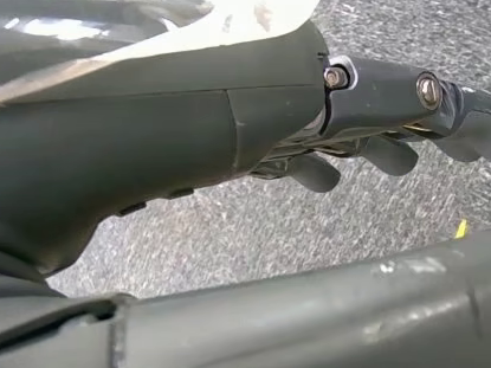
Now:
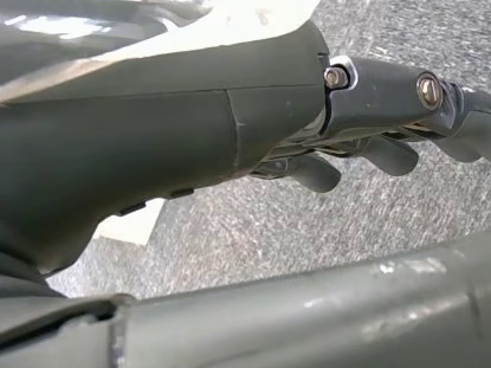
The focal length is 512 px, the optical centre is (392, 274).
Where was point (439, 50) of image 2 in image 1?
[408, 9]
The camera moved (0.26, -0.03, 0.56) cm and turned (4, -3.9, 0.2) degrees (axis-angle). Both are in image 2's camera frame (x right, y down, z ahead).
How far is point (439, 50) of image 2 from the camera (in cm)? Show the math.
Match in image 1: (408, 9)
Lens distortion: small
With the camera's turn undone = (408, 9) rotated by (-4, 3.9, -0.2) degrees = (441, 52)
Shift in x = 441 - 439 = 2 px, too small to triangulate
Depth by eye ≈ 76.2 cm
